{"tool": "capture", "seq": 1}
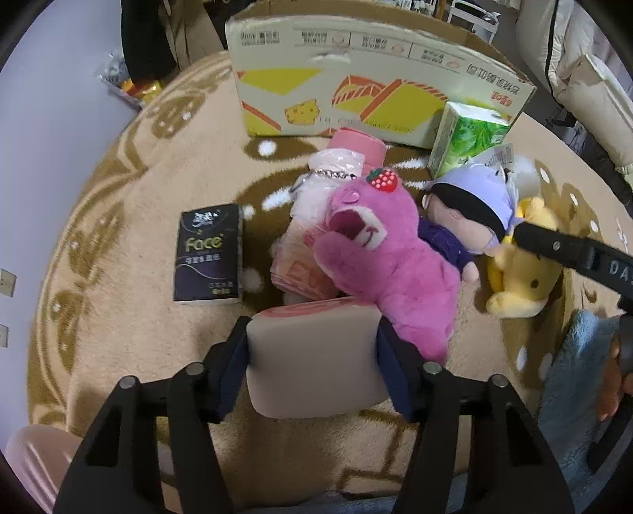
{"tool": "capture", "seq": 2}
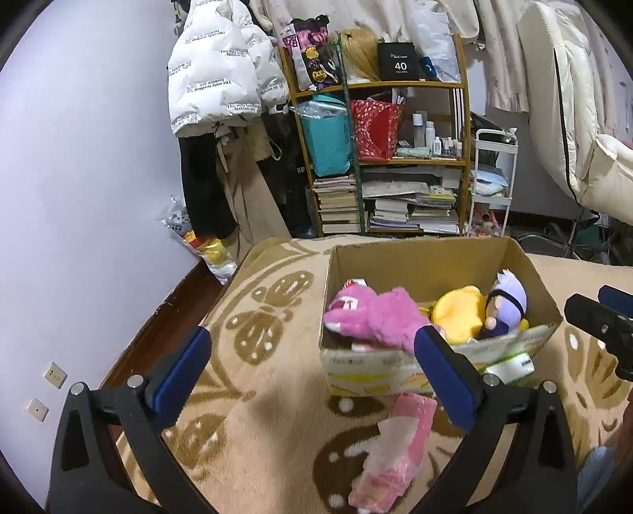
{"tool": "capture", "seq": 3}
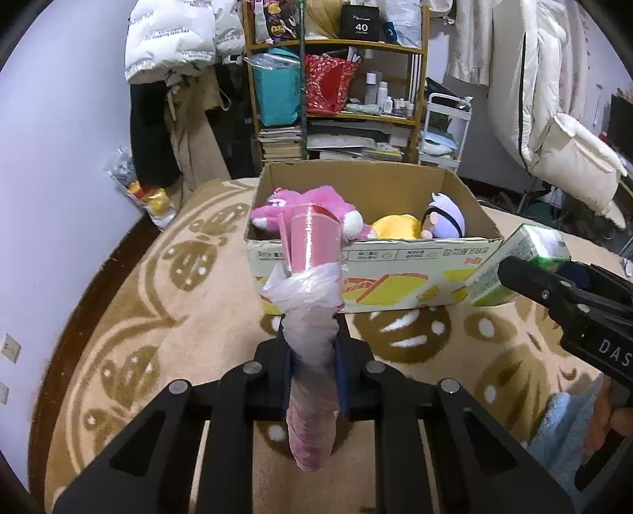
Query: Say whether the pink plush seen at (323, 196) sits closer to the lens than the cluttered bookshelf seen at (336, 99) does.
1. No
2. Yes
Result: 2.
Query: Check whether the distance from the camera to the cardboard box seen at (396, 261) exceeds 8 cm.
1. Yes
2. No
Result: 1.
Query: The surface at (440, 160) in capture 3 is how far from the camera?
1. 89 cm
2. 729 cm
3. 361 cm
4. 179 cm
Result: 1.
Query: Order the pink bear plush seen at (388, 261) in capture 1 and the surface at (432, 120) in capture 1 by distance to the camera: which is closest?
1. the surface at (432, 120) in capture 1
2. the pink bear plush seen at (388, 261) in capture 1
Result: 2.
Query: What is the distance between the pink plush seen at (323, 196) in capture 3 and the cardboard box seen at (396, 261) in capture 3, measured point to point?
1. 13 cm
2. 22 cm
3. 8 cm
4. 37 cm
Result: 3.
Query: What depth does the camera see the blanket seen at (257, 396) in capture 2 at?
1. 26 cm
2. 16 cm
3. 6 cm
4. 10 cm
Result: 1.
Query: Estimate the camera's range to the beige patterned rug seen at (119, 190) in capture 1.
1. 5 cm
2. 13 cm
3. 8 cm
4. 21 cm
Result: 4.
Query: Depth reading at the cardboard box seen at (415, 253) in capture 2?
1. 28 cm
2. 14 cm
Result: 1.
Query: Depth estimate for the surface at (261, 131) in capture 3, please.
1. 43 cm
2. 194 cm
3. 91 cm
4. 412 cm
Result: 3.
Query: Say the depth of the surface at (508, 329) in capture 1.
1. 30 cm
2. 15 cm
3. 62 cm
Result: 2.
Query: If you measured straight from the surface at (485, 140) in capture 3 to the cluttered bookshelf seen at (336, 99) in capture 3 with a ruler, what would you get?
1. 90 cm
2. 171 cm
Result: 1.
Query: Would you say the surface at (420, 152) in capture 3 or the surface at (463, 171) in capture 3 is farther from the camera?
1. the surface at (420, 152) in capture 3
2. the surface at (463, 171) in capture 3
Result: 2.
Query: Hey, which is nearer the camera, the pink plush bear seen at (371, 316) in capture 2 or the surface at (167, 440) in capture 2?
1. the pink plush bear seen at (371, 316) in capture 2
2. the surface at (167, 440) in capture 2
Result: 1.
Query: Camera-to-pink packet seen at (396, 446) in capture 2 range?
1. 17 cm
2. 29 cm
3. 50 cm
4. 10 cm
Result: 1.
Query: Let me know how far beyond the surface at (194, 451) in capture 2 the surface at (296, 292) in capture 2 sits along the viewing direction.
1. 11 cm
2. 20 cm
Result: 2.
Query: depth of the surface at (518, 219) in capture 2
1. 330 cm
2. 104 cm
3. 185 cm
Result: 2.
